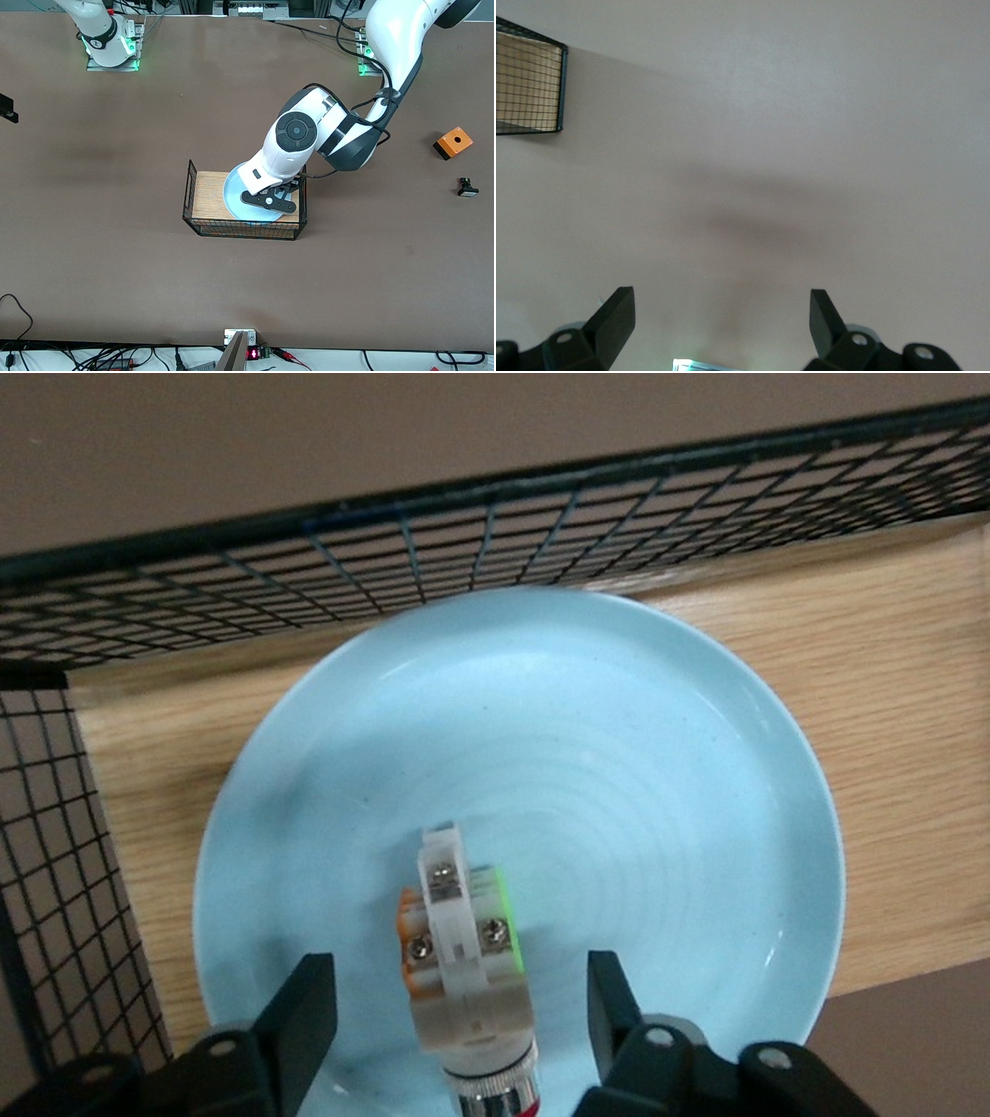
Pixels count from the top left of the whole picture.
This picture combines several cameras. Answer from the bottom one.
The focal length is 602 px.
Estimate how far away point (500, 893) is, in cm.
16.8
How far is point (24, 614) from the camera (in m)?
0.11
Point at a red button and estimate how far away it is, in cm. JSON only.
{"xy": [463, 954], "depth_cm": 15.4}
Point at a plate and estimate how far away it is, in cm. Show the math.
Position in the image: (621, 759)
Edge pixels: (201, 852), (842, 852)
Size in the image = 842 - 201 = 641 px
Real size ~ 18.6 cm
Distance = focal length * real size / size in the image = 602 * 18.6 / 641 = 17.5 cm
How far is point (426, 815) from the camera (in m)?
0.18
